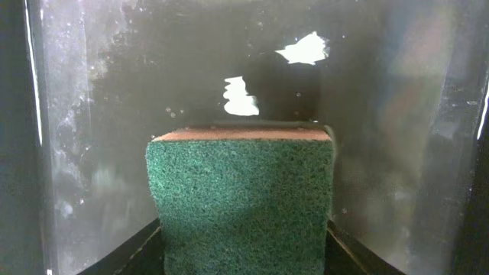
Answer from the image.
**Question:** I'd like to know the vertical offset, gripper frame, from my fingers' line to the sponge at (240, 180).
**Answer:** Offset is 0.030 m up.

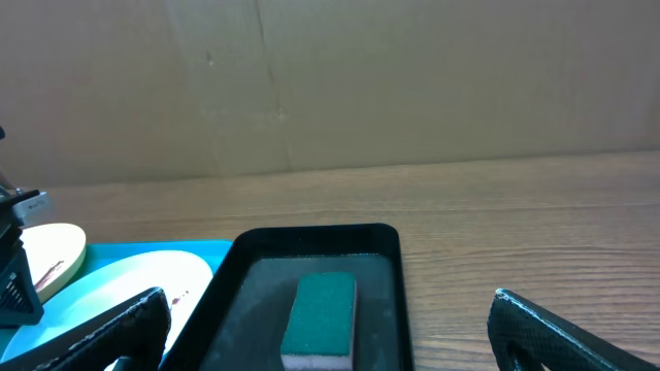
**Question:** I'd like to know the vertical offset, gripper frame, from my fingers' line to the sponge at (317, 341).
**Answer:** Offset is 0.151 m down.

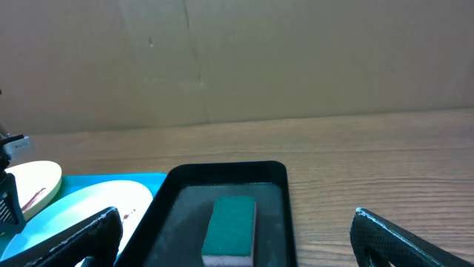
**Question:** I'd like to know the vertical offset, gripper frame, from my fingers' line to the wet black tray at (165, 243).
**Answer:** Offset is 0.191 m down.

